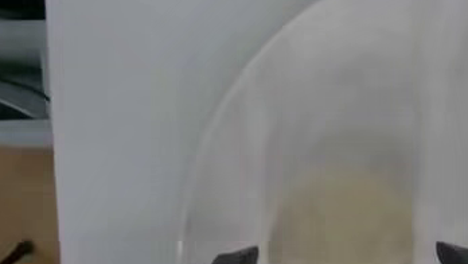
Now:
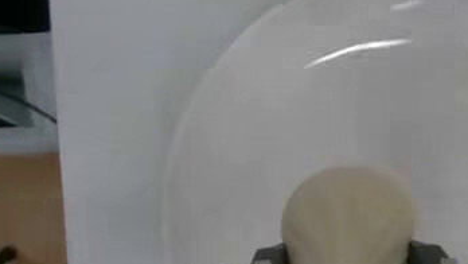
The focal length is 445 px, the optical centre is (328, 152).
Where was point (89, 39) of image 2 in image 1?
[93, 31]
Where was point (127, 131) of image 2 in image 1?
[138, 148]
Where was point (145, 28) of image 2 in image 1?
[163, 19]
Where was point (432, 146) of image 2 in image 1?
out of view
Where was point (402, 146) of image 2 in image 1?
out of view
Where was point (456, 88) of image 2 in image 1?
out of view
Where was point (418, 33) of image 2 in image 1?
out of view
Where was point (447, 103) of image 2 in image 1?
out of view
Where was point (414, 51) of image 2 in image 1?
out of view
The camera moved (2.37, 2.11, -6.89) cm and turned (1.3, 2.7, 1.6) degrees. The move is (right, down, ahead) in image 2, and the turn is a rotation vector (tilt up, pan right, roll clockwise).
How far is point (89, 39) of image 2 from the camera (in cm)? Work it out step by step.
In image 1: (93, 31)
Lens distortion: small
Without the rotation = (93, 31) rotated by (-1.3, -2.7, -1.6) degrees = (64, 46)
Parallax in x = 64 - 89 = -25 px
Pixels from centre = 64 - 328 = -264 px
Depth = (focal length × move right - pixels from centre × move ahead) / parallax = (445 × 2.37 - (-264) × (-6.89)) / (-25) = (1054.65 - 1818.96) / (-25) = -764.31 / (-25) = 30.6 cm
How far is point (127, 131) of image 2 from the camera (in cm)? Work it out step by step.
In image 1: (138, 148)
Lens distortion: small
Without the rotation = (138, 148) rotated by (-1.3, -2.7, -1.6) degrees = (113, 164)
Parallax in y = 164 - 131 = 33 px
Pixels from centre = 164 - 152 = 12 px
Depth = (focal length × move down - pixels from centre × move ahead) / parallax = (445 × 2.11 - 12 × (-6.89)) / 33 = (938.95 - (-82.68)) / 33 = 1021.63 / 33 = 31.0 cm
